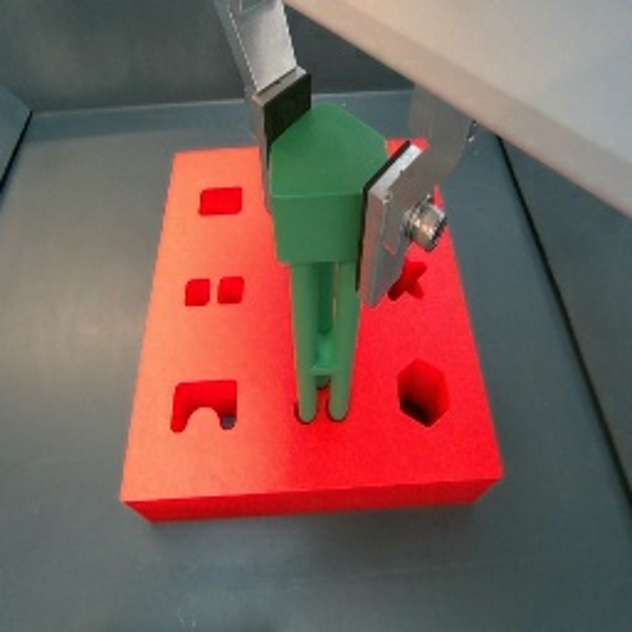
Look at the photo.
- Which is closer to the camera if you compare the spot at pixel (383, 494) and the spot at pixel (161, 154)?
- The spot at pixel (383, 494) is closer to the camera.
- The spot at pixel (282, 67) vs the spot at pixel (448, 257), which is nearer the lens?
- The spot at pixel (282, 67) is nearer the lens.
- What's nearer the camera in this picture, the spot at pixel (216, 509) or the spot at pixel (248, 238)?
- Closer: the spot at pixel (216, 509)
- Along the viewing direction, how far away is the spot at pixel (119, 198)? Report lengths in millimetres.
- 392 mm or so.
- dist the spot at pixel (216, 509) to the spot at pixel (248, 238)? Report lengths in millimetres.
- Just about 152 mm.
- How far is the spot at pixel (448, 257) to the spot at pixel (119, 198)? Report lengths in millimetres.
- It's about 321 mm.
